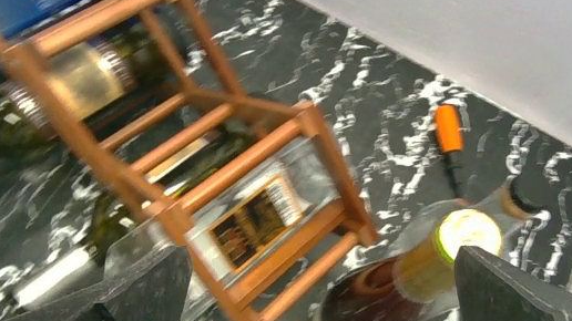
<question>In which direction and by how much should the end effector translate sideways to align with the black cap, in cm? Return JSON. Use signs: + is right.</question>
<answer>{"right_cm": 13.2}</answer>
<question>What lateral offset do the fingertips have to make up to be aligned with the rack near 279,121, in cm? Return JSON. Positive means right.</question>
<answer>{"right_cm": -3.1}</answer>
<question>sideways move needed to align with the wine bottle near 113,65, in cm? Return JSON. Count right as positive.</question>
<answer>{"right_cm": -20.3}</answer>
